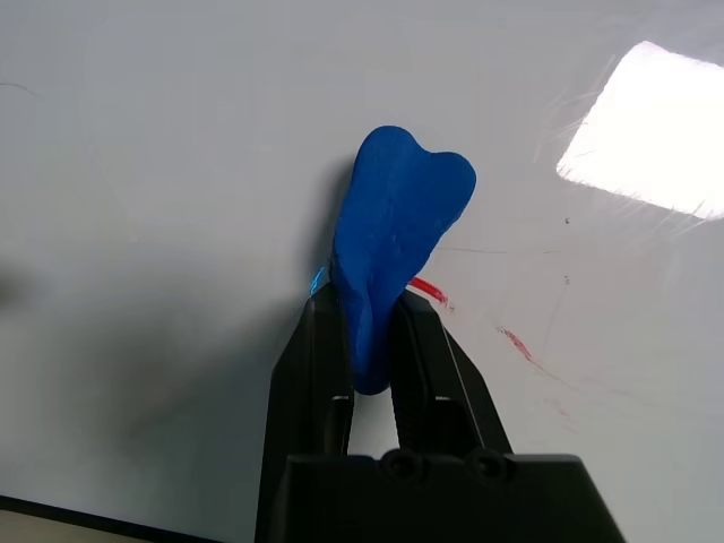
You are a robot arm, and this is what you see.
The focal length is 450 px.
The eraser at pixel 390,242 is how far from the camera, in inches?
4.7 inches.

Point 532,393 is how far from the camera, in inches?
5.9 inches.

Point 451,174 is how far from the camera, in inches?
4.6 inches.

